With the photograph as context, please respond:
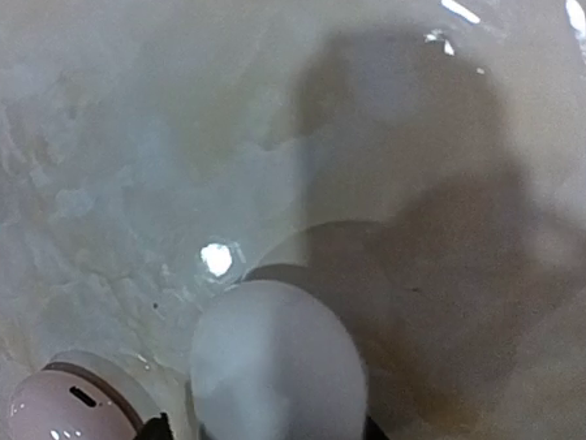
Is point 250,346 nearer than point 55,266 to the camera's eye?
Yes

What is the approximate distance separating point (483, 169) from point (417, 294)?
0.091 ft

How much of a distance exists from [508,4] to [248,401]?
3.29 inches

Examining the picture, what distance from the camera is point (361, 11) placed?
0.247 ft

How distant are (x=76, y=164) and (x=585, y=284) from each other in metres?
0.118

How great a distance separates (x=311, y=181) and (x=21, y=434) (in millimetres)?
117

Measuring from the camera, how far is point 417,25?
73 mm

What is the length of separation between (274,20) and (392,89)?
0.086 ft

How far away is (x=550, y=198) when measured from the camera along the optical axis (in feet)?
0.245

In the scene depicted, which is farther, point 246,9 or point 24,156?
point 24,156

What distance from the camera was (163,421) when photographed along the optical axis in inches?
3.44

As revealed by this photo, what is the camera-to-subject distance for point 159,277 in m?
0.102

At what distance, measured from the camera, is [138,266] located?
0.102 m

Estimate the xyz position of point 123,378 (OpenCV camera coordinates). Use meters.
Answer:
(-0.047, 0.045, 0.114)

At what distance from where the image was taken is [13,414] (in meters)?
0.110

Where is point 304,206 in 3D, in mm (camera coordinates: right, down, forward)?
(2, -3, 88)

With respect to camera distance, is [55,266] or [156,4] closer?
[156,4]

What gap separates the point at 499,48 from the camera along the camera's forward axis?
0.231 ft

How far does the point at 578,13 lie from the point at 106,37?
0.325ft

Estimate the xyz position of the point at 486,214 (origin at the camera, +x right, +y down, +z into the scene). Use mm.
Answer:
(36, -1, 79)

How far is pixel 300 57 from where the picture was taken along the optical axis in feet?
0.264
